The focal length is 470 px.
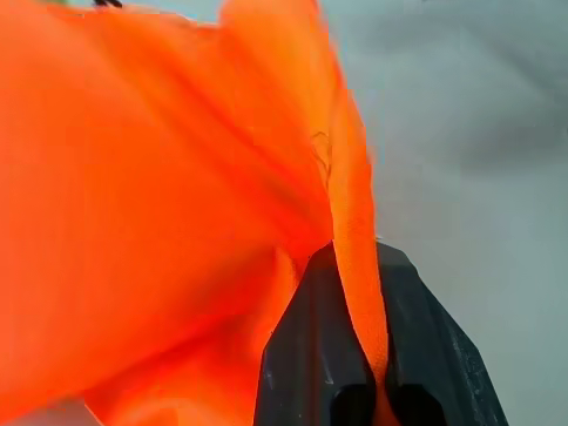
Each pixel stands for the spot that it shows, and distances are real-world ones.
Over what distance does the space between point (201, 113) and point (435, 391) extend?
8.1cm

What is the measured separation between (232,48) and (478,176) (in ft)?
0.376

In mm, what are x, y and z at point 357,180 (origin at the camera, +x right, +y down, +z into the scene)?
(12, -5, 74)

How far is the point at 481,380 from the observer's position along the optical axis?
0.193 ft

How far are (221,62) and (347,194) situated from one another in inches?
2.32

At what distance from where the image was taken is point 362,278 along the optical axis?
67 mm

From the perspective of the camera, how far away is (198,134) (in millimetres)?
108

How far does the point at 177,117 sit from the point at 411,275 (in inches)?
2.58

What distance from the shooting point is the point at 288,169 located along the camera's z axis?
0.109 meters

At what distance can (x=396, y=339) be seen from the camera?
6.2cm

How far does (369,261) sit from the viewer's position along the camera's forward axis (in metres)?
0.069

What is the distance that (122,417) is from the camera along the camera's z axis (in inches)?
3.73

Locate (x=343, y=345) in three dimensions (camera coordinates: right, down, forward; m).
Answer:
(0.008, 0.018, 0.062)

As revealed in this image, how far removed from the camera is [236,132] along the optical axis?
11.1 centimetres

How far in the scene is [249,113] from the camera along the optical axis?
11.1 cm

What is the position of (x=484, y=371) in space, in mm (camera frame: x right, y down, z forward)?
(27, 21, 60)
